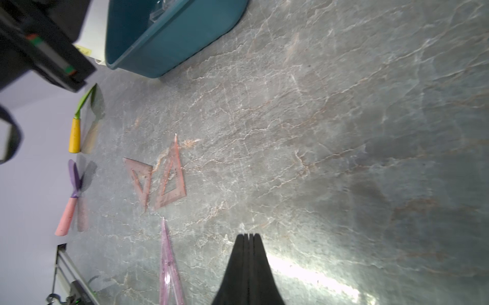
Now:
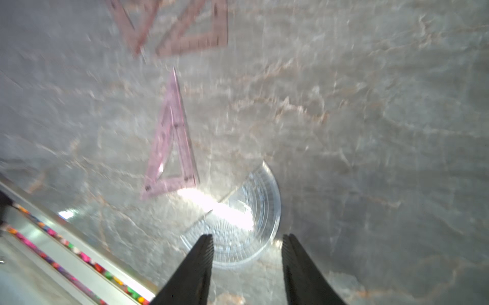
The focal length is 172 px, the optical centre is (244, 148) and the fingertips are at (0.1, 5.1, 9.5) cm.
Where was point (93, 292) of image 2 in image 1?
out of view
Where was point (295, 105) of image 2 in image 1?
[232, 241]
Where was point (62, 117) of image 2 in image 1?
[119, 257]
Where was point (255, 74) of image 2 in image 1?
[204, 216]
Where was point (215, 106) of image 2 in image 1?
[187, 245]
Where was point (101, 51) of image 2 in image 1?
[131, 208]
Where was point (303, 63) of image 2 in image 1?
[230, 204]
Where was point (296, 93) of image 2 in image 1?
[230, 231]
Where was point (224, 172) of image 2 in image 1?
[201, 302]
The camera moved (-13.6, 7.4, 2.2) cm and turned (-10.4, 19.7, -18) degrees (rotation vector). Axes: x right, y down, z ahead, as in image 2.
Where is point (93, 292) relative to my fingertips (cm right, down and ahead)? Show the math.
Match in image 1: out of view, so can't triangulate
Estimated depth: about 18.0 cm
Right of the camera: about -16.0 cm
Down from the camera: about 14.2 cm
From the fingertips = (right, down, depth) - fingertips = (-16.0, 14.2, 18.0) - (0.1, 5.1, 9.5) = (-16.1, 9.1, 8.5) cm
If I closed now, would that point be between the fingertips? no
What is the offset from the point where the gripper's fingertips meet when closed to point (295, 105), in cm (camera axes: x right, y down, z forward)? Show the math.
Match in image 1: (232, 241)
Lens distortion: small
Without the rotation = (232, 241) rotated by (10.4, -19.7, 18) degrees = (147, 194)
Disparity in x = 147 - 295 = -148 px
Pixels from centre = 147 - 244 = -97 px
Depth = (focal length * move right - pixels from centre * move ahead) / disparity = (172 * (-13.6) - (-97) * 2.2) / (-148) = (-2339.2 - (-213.4)) / (-148) = -2125.8 / (-148) = 14.4 cm
Right of the camera: about 4.3 cm
Down from the camera: about -3.4 cm
From the fingertips = (right, down, depth) - fingertips = (4.3, -3.4, 14.4) - (0.1, 5.1, 9.5) = (4.2, -8.5, 4.9) cm
If I closed now, would that point be between the fingertips? no
